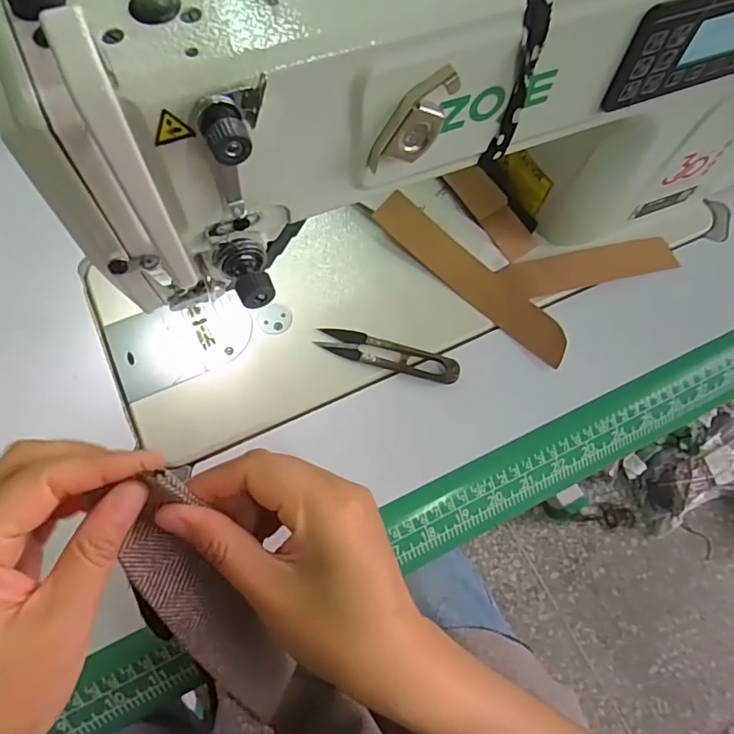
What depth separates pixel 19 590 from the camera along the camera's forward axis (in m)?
0.206

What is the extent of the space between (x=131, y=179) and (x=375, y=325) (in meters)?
0.232

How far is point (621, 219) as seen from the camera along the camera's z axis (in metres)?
0.413

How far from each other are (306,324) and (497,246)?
0.157 meters

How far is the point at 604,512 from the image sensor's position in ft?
3.588

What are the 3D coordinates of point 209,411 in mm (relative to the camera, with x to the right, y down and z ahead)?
(-106, 30, 369)

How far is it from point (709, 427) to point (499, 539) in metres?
0.473

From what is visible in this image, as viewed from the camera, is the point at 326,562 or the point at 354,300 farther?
the point at 354,300

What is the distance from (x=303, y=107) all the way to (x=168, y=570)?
0.667 feet

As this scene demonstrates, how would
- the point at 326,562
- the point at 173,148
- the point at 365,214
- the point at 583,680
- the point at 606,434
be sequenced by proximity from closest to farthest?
1. the point at 173,148
2. the point at 326,562
3. the point at 606,434
4. the point at 365,214
5. the point at 583,680

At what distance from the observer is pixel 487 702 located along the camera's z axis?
0.844 feet

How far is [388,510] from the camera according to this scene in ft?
1.128

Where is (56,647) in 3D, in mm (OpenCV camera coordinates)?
(-116, 105, 204)

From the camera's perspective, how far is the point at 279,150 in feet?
0.726

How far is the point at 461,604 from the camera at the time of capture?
1.536ft

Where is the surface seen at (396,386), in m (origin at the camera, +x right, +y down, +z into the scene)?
(0.020, 0.013, 0.376)

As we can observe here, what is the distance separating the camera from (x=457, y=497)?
353mm

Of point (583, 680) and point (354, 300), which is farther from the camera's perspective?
point (583, 680)

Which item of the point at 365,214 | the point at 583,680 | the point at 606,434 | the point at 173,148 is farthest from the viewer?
the point at 583,680

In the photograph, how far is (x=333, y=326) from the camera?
390 mm

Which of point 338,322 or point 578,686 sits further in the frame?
point 578,686

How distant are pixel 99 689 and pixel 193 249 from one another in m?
0.248

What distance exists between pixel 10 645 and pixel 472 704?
194mm
